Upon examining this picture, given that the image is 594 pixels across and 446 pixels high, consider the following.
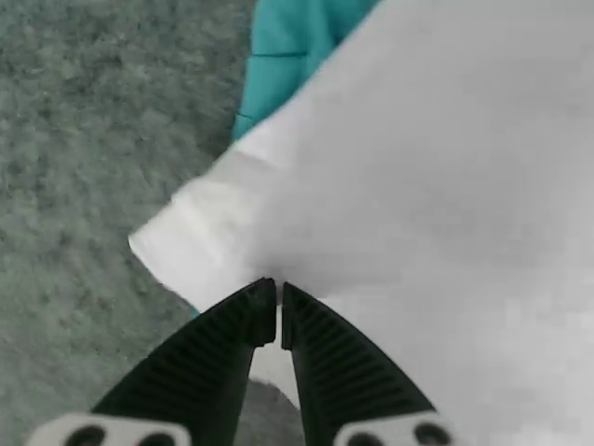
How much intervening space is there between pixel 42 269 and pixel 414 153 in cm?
16.6

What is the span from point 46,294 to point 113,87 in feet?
0.334

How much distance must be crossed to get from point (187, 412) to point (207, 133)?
0.108 metres

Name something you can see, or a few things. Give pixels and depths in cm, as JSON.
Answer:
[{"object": "white shirt", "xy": [428, 187], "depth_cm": 14.9}]

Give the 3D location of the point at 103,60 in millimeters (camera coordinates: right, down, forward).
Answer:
(-70, -59, 154)

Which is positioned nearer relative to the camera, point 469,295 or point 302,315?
point 302,315

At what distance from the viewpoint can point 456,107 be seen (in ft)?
0.462

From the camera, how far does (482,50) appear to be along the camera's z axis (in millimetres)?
134

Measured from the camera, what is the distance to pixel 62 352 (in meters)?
0.208

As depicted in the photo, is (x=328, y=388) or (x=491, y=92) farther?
(x=491, y=92)

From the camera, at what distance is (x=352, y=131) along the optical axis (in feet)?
0.473

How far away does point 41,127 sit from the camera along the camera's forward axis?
0.165m

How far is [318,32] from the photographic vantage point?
0.434ft

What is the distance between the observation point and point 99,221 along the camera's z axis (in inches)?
7.03

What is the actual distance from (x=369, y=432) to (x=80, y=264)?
15.8 cm

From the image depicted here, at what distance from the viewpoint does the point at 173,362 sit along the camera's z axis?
93 mm

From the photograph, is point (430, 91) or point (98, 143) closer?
point (430, 91)

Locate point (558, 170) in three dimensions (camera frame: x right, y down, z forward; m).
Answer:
(0.091, -0.018, 0.146)
